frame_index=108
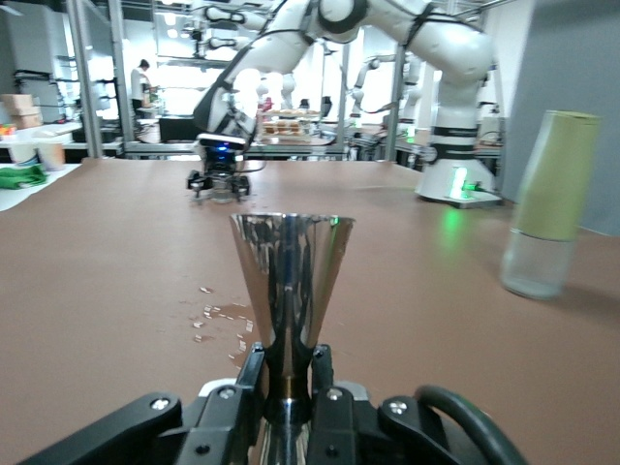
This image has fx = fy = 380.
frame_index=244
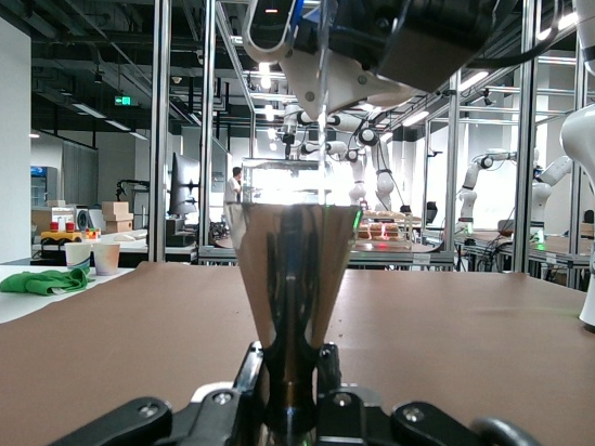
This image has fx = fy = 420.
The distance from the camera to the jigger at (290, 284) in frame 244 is 13 centimetres.
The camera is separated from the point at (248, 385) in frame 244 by 14 centimetres.
